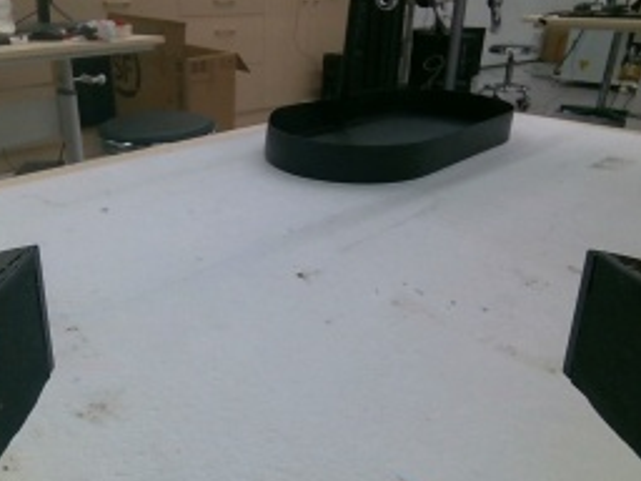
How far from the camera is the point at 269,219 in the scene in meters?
0.351

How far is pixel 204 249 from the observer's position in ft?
1.001

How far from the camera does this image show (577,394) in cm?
21.2

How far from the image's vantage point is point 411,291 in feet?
0.904

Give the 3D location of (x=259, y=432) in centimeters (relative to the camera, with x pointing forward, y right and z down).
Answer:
(18.1, -2.1, 6.4)

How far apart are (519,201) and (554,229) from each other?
0.047 m

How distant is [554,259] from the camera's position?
0.319m

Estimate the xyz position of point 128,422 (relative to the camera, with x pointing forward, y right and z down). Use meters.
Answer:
(0.180, -0.066, 0.062)

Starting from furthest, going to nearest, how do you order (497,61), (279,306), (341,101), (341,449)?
(497,61) > (341,101) > (279,306) > (341,449)

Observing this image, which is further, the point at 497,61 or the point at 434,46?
the point at 497,61

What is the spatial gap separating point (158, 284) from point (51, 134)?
194.2cm

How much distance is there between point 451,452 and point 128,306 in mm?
151

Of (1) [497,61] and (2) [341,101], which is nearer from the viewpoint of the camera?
(2) [341,101]

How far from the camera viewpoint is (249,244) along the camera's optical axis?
0.315 meters

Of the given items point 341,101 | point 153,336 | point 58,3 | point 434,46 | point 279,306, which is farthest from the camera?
point 434,46

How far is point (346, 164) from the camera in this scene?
414mm

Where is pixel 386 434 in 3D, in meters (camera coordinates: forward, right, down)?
(0.185, 0.021, 0.065)

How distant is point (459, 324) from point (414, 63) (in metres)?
3.750

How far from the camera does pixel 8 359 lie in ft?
0.255

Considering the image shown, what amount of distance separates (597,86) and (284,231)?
4299mm

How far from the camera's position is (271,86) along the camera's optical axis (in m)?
3.211

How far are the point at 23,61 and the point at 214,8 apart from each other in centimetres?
164.5

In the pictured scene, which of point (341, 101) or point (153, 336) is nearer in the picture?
point (153, 336)
